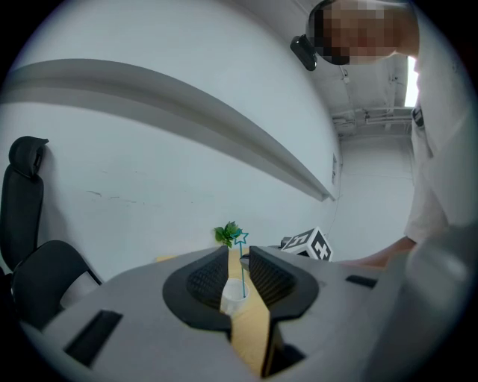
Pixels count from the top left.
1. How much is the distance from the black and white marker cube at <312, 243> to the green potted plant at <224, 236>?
55.2 cm or so.
